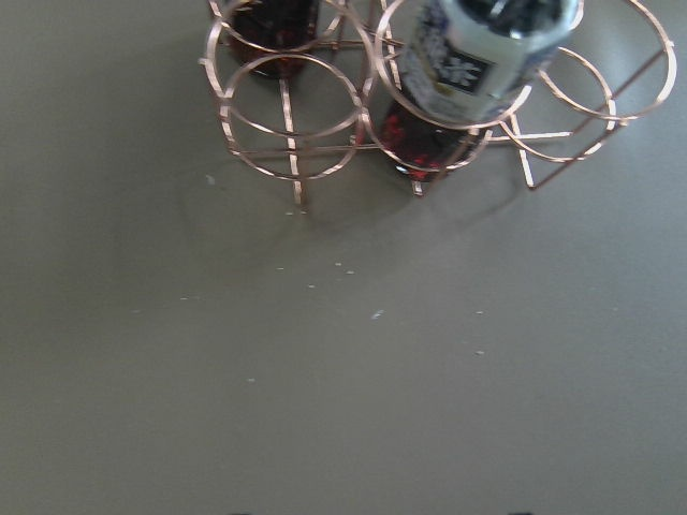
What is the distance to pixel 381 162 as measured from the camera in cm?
38.0

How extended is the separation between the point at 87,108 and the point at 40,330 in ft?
0.527

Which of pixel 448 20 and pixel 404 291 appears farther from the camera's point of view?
pixel 404 291

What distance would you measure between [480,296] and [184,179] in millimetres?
231

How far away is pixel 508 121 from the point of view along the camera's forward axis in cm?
40.1

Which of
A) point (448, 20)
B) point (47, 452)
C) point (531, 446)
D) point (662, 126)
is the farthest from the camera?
point (662, 126)

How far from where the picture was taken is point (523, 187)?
390mm

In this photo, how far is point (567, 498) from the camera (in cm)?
34.5

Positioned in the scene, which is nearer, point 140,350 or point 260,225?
point 140,350

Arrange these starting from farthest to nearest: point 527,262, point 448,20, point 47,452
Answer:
point 527,262, point 47,452, point 448,20

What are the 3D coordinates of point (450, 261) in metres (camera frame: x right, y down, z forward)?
(0.079, 0.001, 0.371)

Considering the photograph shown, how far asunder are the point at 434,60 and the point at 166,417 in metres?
0.268

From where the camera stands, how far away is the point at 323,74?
1.280 ft

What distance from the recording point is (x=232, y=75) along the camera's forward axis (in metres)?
0.380

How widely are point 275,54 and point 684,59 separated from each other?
35.9 cm

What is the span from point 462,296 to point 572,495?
15.6 centimetres

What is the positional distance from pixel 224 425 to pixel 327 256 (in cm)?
13.3

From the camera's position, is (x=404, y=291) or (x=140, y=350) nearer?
(x=140, y=350)

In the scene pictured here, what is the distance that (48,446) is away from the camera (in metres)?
0.314

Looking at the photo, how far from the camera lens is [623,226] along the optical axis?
39.4 centimetres

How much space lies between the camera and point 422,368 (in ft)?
1.153

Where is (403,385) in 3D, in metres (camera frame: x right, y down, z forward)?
(0.041, 0.087, 0.347)

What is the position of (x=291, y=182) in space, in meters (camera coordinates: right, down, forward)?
(-0.039, -0.057, 0.369)
